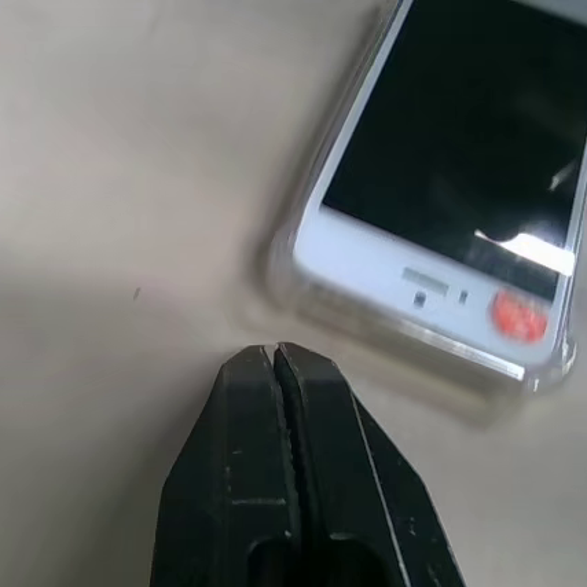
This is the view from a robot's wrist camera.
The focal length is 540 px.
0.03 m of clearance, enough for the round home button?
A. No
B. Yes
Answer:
B.
